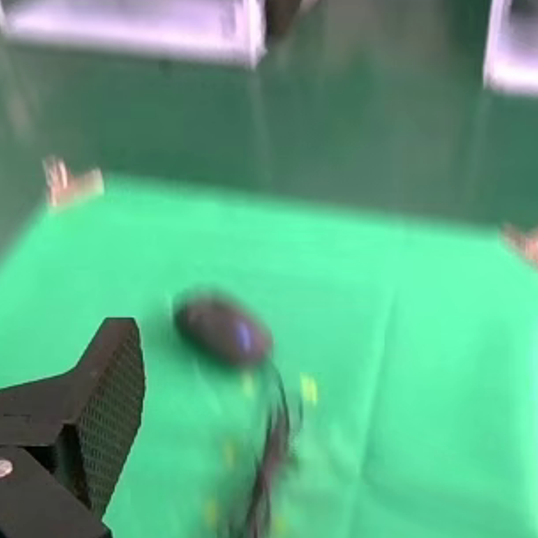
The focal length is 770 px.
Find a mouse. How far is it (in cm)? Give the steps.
Position in the image: (219, 327)
Endpoints: (182, 301), (267, 358)
Span in the image = √((267 − 182)² + (358 − 301)²) = 102 px
True span ≈ 9.2 cm
Distance = focal length × true span / span in the image = 770 × 9.2 / 102 = 69.5 cm
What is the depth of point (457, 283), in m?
0.761
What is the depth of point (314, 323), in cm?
71.8
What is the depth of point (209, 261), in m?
0.771
